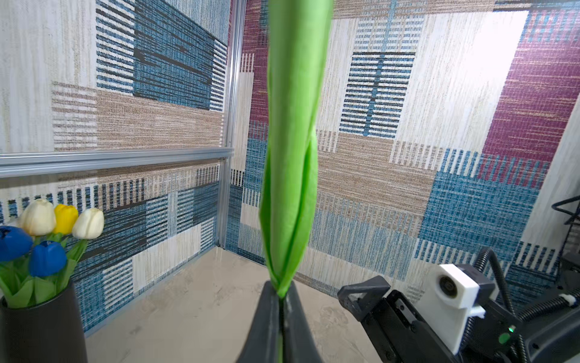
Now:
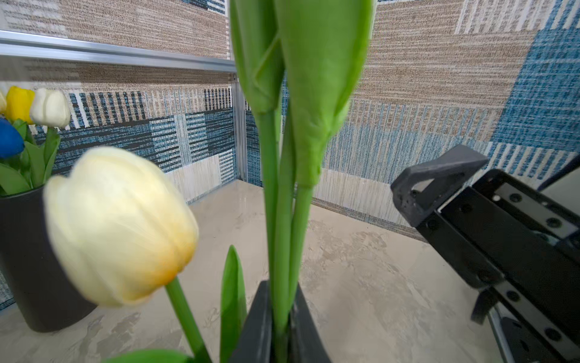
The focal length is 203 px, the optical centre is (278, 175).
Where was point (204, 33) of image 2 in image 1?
[204, 126]
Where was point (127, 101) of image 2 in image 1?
[131, 187]
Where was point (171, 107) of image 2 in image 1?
[167, 187]
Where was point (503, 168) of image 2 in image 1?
[427, 259]
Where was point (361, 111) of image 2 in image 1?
[328, 201]
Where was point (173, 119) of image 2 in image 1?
[167, 197]
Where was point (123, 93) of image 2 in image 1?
[130, 181]
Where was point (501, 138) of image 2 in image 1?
[424, 237]
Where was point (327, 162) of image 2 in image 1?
hidden
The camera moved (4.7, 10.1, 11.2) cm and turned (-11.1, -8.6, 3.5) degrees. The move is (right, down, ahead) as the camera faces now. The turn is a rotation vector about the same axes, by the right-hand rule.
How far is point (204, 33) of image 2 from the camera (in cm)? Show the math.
Match in image 1: (204, 126)
Lens distortion: small, but non-square pixels can throw off triangulation
Estimated depth ≈ 58.3 cm
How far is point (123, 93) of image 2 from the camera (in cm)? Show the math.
Match in image 1: (130, 181)
Lens distortion: small, but non-square pixels can throw off triangulation
Estimated depth ≈ 45.4 cm
